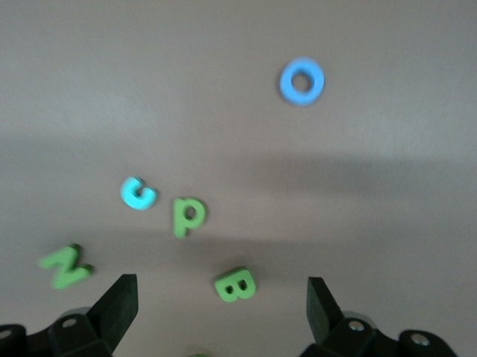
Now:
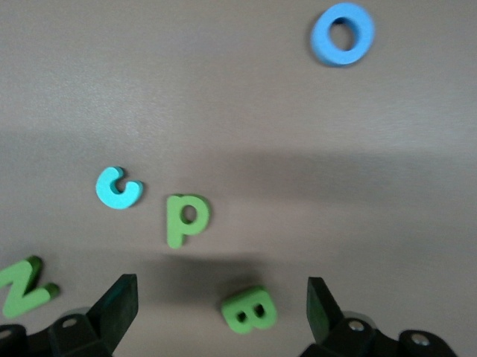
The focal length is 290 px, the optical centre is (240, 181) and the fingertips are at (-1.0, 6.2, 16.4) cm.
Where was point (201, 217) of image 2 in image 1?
[199, 215]
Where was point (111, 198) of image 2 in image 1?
[132, 200]
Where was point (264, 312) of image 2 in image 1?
[247, 286]
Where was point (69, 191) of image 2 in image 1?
[100, 194]
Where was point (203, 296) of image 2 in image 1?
[200, 274]
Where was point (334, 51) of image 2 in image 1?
[296, 94]
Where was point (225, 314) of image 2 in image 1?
[217, 288]
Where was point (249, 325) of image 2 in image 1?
[235, 295]
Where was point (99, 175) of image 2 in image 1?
[122, 183]
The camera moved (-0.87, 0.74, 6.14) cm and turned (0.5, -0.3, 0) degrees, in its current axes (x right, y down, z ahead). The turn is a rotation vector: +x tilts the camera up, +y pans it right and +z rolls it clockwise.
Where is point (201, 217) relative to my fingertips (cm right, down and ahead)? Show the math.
Match in image 1: (199, 215)
Lens distortion: small
Corrected for the turn = (199, 215) rotated by (-0.5, 0.3, 0) degrees = (201, 218)
Shift in y = 218 - 217 = 1 px, too small to triangulate
Estimated depth ~ 17.3 cm
Right of the camera = (x - centre x) * depth / focal length = (201 - 240) * 17.3 / 290 = -2.3 cm
Down from the camera = (y - centre y) * depth / focal length = (217 - 181) * 17.3 / 290 = 2.1 cm
Offset = (right, down, depth) - fingertips = (-2.3, 2.1, 17.3) - (-1.0, 6.2, 16.4) = (-1.3, -4.1, 0.9) cm
If I closed now, would that point be between the fingertips? no
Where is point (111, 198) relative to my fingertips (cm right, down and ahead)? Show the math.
Match in image 1: (132, 200)
Lens distortion: small
Corrected for the turn = (132, 200) rotated by (-0.5, 0.3, 0) degrees = (134, 203)
Shift in x = 134 - 111 = 23 px
Pixels from centre = 134 - 240 = -106 px
Depth = (focal length * move right - pixels from centre * move ahead) / shift = (290 * (-0.87) - (-106) * 6.14) / 23 = (-252.3 - (-650.84)) / 23 = 398.54 / 23 = 17.3 cm
Right of the camera = (x - centre x) * depth / focal length = (111 - 240) * 17.3 / 290 = -7.7 cm
Down from the camera = (y - centre y) * depth / focal length = (198 - 181) * 17.3 / 290 = 1.0 cm
Offset = (right, down, depth) - fingertips = (-7.7, 1.0, 17.3) - (-1.0, 6.2, 16.4) = (-6.7, -5.2, 0.9) cm
If I closed now, would that point be between the fingertips? no
